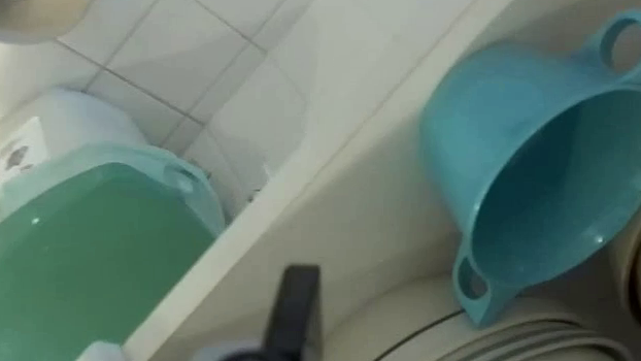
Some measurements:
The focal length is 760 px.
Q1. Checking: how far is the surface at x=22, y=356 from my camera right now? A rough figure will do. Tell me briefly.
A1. The surface at x=22, y=356 has a depth from the camera of 68 cm.

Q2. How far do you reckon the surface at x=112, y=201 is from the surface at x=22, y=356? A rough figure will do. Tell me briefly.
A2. The distance of the surface at x=112, y=201 from the surface at x=22, y=356 is about 17 cm.

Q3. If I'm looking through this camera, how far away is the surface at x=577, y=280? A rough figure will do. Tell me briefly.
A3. Measured from the camera, the surface at x=577, y=280 is 36 cm away.

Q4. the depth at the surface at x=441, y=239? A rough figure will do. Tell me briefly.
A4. The distance between the lens and the surface at x=441, y=239 is 37 cm.

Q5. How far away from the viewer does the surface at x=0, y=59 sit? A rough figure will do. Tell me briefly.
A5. The surface at x=0, y=59 lies at roughly 76 cm from the camera.

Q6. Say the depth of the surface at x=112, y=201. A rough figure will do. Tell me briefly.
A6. Measured from the camera, the surface at x=112, y=201 is 64 cm away.

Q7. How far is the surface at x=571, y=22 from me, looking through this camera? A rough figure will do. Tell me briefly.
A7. Measured from the camera, the surface at x=571, y=22 is 32 cm away.

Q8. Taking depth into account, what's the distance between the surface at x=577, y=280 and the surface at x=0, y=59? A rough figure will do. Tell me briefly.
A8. The straight-line distance between the surface at x=577, y=280 and the surface at x=0, y=59 is 61 cm.

